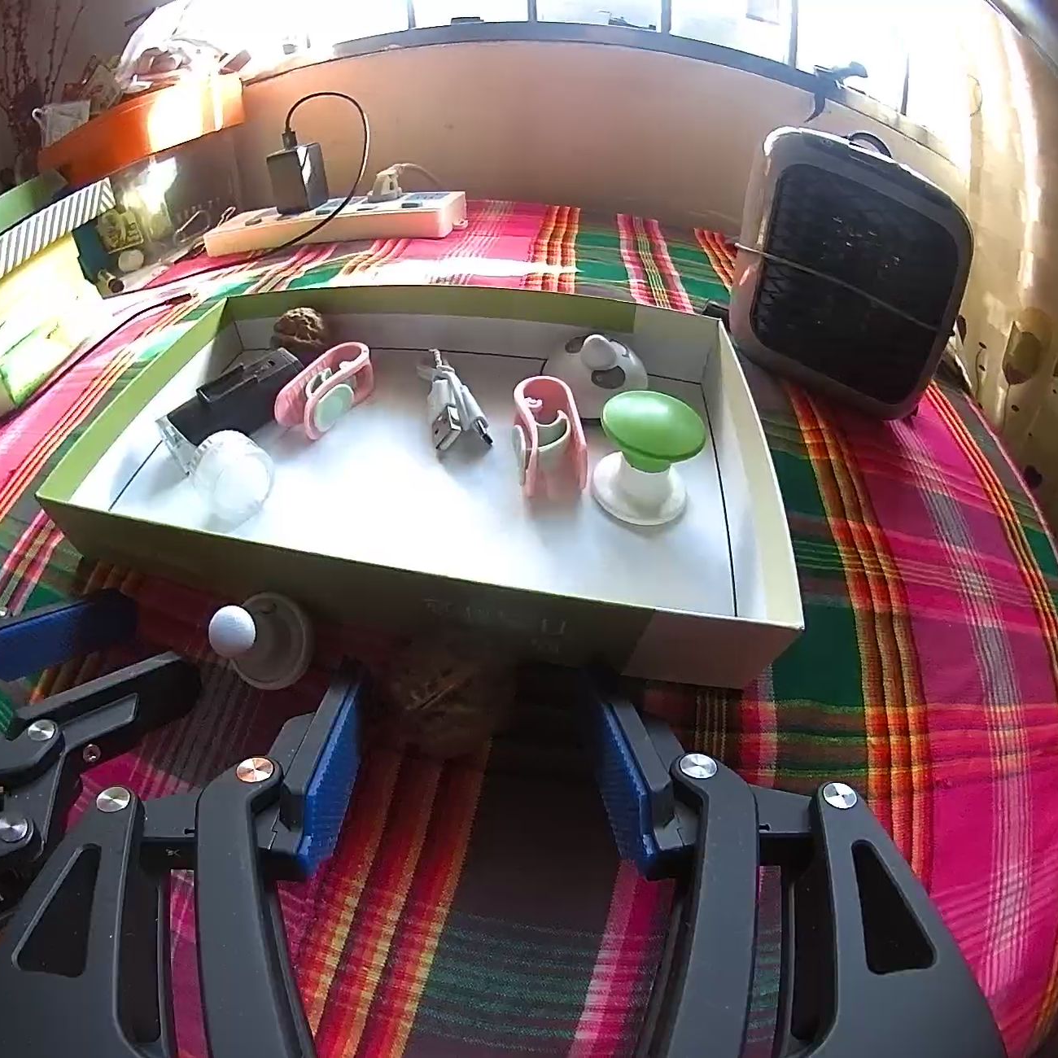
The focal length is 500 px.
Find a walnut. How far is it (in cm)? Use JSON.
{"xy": [446, 692], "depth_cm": 10.3}
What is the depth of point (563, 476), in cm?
16.5
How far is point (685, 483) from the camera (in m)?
0.165
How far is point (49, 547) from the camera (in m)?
0.165
